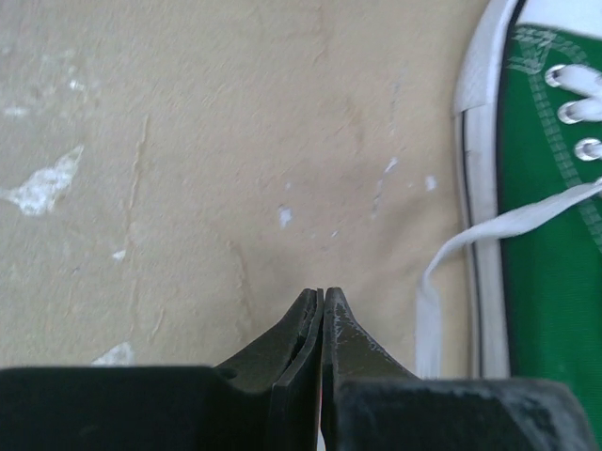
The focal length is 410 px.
How distant is pixel (466,209) from pixel (329,227)?
A. 66 mm
B. 46 mm

A

In this picture, how far from the camera is pixel (391,138)?
A. 182 mm
B. 383 mm
C. 264 mm

A

Where along the depth axis is pixel (570,82), counting from the camera?
A. 235 mm
B. 104 mm
C. 353 mm
D. 156 mm

D

Depth reading at pixel (302,233)?
A. 172 mm
B. 353 mm

A

